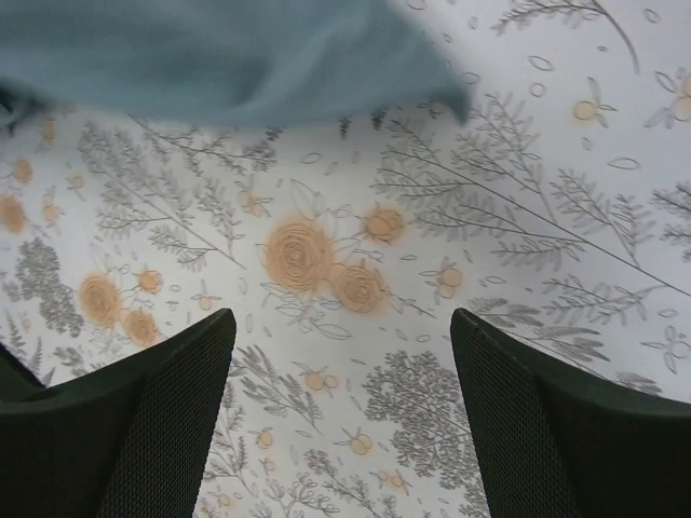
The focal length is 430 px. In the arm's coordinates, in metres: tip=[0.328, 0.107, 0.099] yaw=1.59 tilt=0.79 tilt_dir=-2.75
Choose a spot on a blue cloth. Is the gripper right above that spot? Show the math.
Blue cloth: pixel (202, 62)
Going straight down, the gripper lands at: (399, 276)
Gap right in the image ≈ -0.113 m
Gap up in the image ≈ 0.119 m
Image right, in the arm's axes = (cos(yaw), sin(yaw)) = (cos(1.59), sin(1.59)) = (-0.019, 1.000)
Image up, in the arm's axes = (-sin(yaw), cos(yaw)) = (-1.000, -0.019)
Move = gap right * image right + gap up * image up = -0.113 * (-0.019, 1.000) + 0.119 * (-1.000, -0.019) = (-0.117, -0.115) m
Goal = tip + move = (0.328, 0.107) + (-0.117, -0.115) = (0.211, -0.008) m
Distance to move = sqrt((-0.117)^2 + (-0.115)^2) = 0.164 m
Lined up (within 0.02 m)? 0.164 >= 0.02, so no
